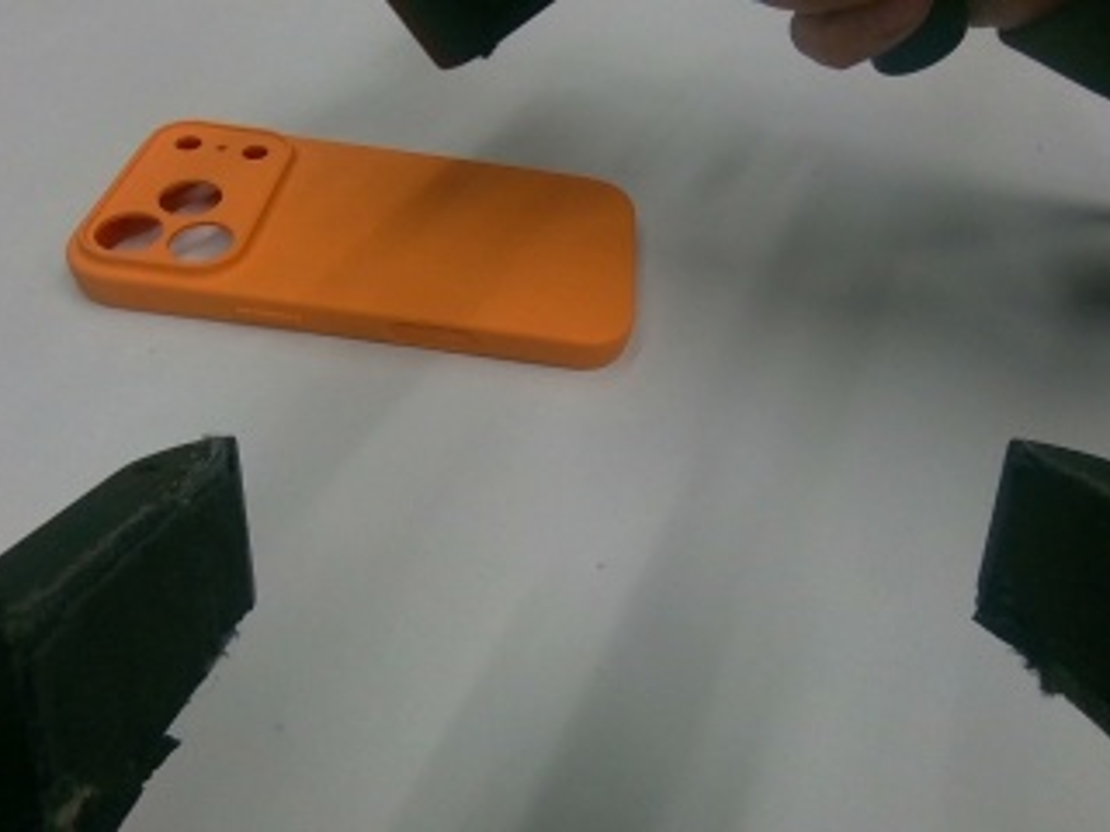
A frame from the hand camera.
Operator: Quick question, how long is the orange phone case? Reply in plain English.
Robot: The span of the orange phone case along its longest direction is 15.0 centimeters.
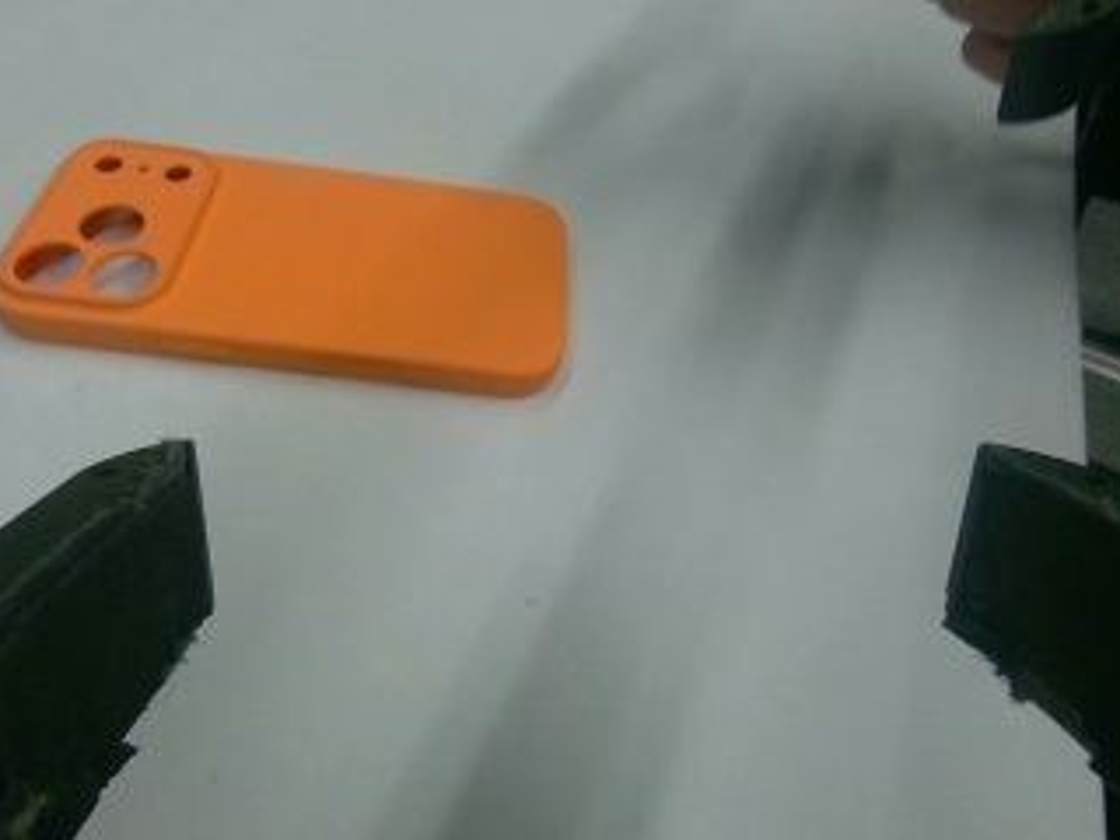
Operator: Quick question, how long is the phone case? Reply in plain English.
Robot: The span of the phone case along its longest direction is 15.0 centimeters.
